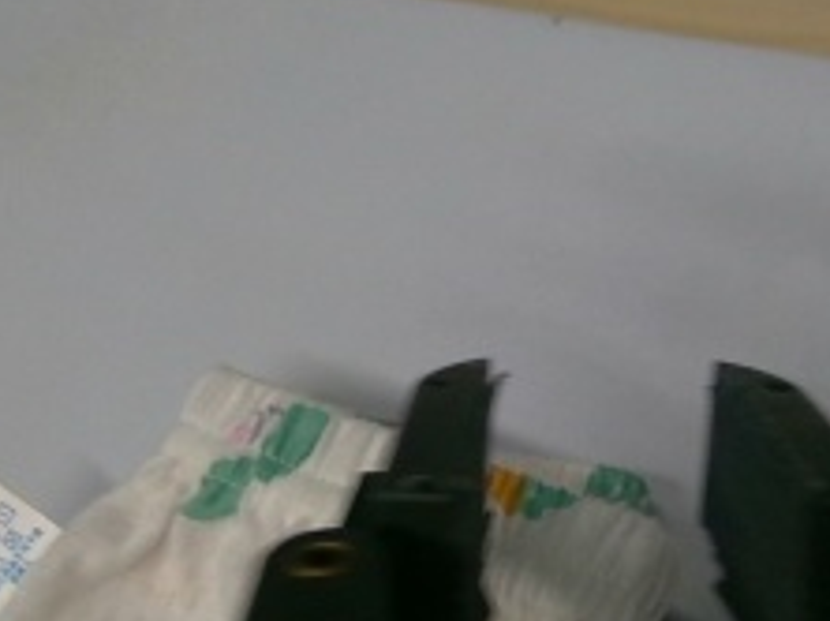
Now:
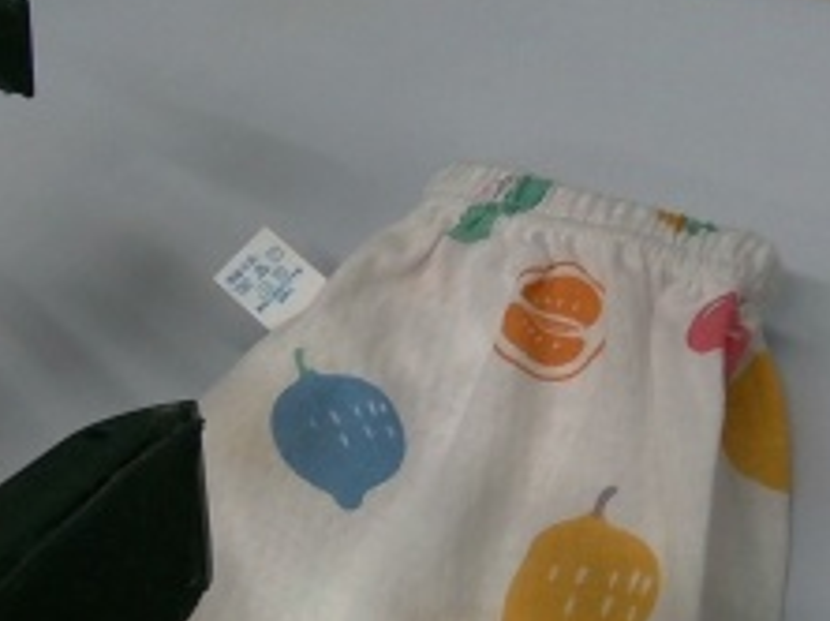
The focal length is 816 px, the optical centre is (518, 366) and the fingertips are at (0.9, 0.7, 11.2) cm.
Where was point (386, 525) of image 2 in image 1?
out of view
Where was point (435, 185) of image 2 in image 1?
[185, 410]
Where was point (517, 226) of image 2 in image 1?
[275, 502]
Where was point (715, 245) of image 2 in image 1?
[565, 538]
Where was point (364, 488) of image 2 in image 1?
out of view
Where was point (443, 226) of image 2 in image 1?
[176, 496]
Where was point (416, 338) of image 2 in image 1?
out of view
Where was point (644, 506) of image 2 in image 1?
out of view
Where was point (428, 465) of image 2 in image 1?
out of view
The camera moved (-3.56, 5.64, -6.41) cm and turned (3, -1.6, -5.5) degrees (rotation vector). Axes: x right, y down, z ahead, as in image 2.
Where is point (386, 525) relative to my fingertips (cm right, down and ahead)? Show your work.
In image 1: out of view, so can't triangulate
Estimated depth ≈ 18.1 cm
Right of the camera = (x - centre x) × depth / focal length = (386 - 518) × 18.1 / 816 = -2.9 cm
Down from the camera = (y - centre y) × depth / focal length = (525 - 366) × 18.1 / 816 = 3.5 cm
Offset = (right, down, depth) - fingertips = (-2.9, 3.5, 18.1) - (0.9, 0.7, 11.2) = (-3.8, 2.8, 6.9) cm
Between the fingers? no
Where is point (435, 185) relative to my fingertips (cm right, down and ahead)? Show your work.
In image 1: (185, 410)
Lens distortion: small
Without the rotation = (185, 410) rotated by (-3, 1.6, 5.5) degrees = (206, 421)
Disparity in y = 421 - 185 = 236 px
Pixels from centre = 421 - 366 = 55 px
Depth = (focal length × move down - pixels from centre × move ahead) / disparity = (816 × 5.64 - 55 × (-6.41)) / 236 = (4602.24 - (-352.55)) / 236 = 4954.79 / 236 = 21.0 cm
Right of the camera = (x - centre x) × depth / focal length = (435 - 518) × 21.0 / 816 = -2.1 cm
Down from the camera = (y - centre y) × depth / focal length = (185 - 366) × 21.0 / 816 = -4.7 cm
Offset = (right, down, depth) - fingertips = (-2.1, -4.7, 21.0) - (0.9, 0.7, 11.2) = (-3.0, -5.4, 9.8) cm
Between the fingers? no
